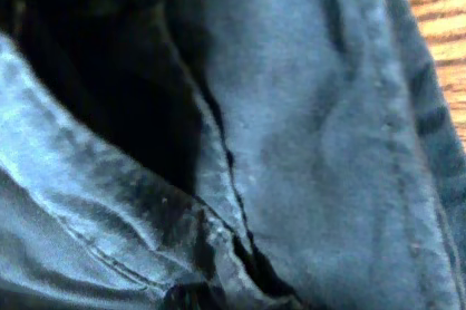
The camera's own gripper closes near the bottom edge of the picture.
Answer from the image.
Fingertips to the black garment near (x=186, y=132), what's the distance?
The black garment near (x=186, y=132) lies roughly 4.7 centimetres from the fingertips.
